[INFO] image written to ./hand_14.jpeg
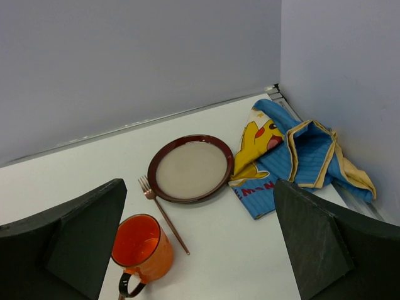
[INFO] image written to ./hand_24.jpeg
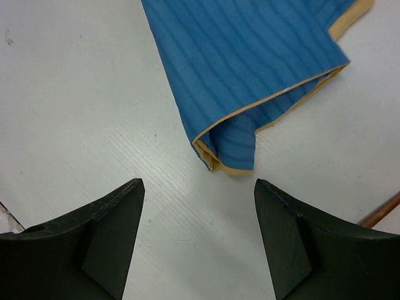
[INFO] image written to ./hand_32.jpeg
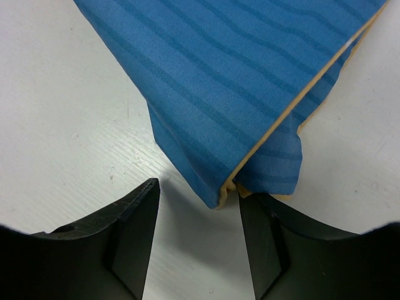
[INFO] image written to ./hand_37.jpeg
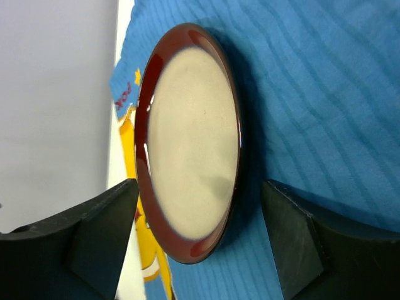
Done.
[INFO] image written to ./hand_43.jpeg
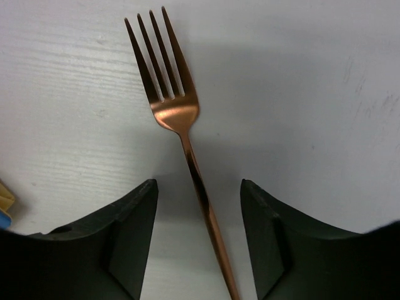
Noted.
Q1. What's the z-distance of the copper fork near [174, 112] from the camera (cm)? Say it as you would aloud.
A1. fourteen centimetres

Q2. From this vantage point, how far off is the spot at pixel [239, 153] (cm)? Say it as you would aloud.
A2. fifteen centimetres

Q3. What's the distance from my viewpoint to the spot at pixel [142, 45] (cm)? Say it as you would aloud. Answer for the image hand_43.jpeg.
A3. thirteen centimetres

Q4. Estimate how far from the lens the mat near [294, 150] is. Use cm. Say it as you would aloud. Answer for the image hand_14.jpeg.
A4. forty-seven centimetres

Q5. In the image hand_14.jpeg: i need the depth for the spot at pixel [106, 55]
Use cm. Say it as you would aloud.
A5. sixty-two centimetres

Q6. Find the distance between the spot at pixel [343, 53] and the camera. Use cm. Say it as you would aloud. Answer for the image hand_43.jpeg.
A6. fourteen centimetres

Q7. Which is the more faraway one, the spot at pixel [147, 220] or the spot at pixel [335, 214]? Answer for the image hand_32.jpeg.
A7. the spot at pixel [335, 214]

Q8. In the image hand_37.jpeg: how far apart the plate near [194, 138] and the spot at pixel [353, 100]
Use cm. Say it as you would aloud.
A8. thirteen centimetres

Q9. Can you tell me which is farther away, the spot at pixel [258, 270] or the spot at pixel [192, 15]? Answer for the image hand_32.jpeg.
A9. the spot at pixel [192, 15]

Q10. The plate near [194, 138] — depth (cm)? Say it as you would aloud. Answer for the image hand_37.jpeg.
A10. twenty-one centimetres

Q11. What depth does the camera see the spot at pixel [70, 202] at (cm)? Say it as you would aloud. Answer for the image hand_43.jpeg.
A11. fifteen centimetres

